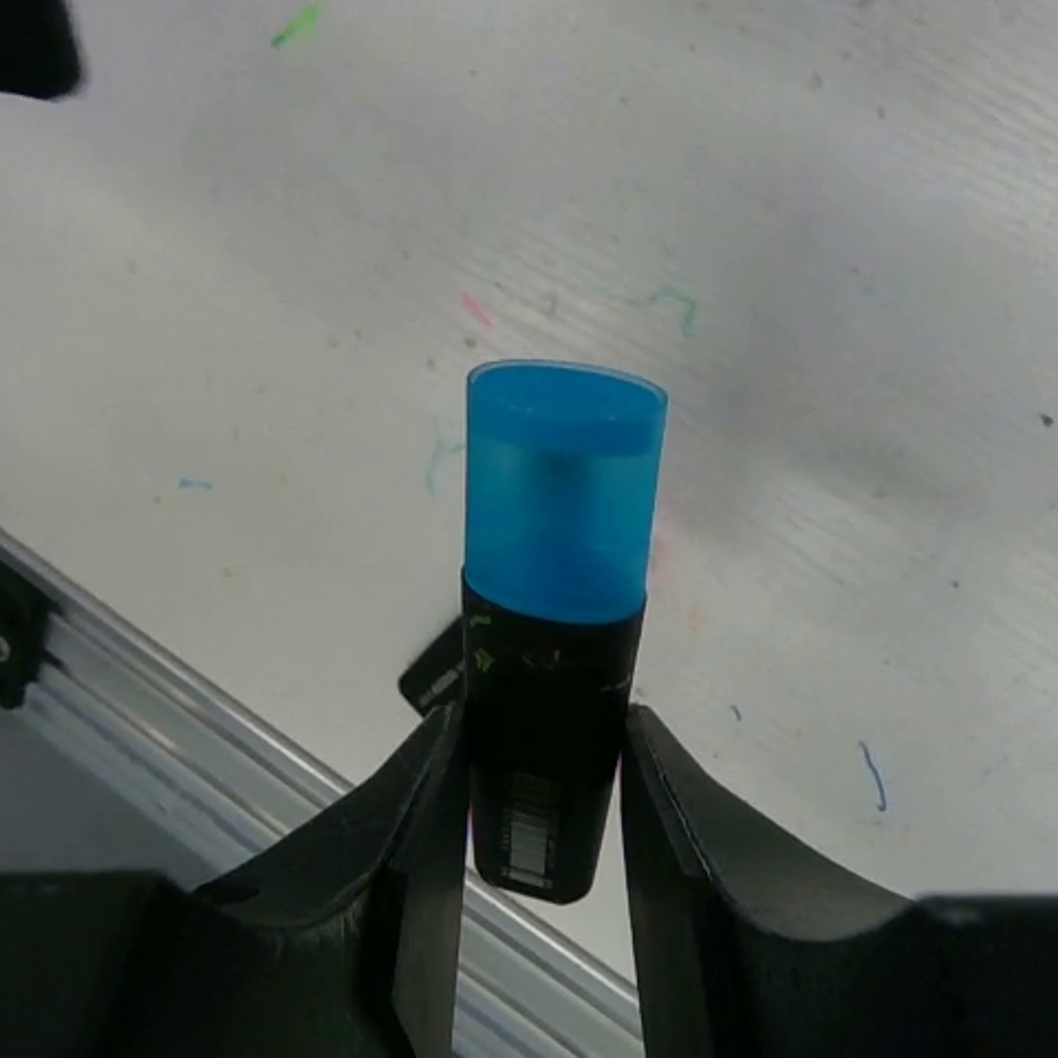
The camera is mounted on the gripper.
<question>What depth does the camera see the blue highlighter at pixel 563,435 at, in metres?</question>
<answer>0.106 m</answer>
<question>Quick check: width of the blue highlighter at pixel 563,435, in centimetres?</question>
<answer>2.6 cm</answer>
